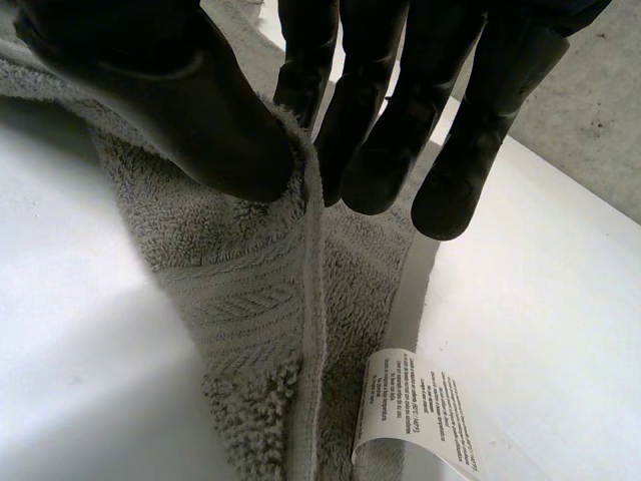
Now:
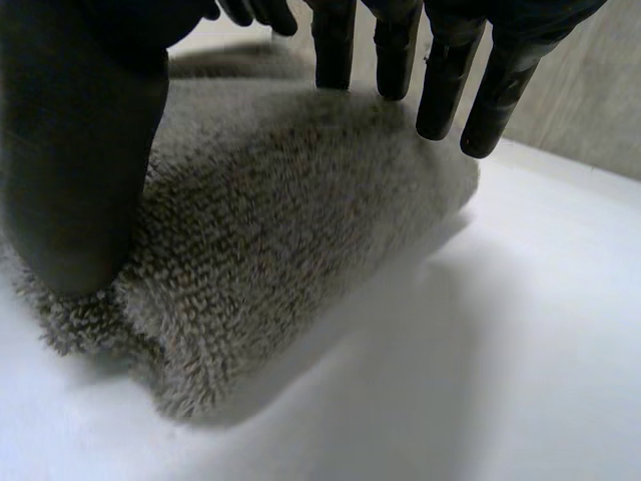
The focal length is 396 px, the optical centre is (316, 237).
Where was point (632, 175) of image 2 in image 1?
[509, 132]
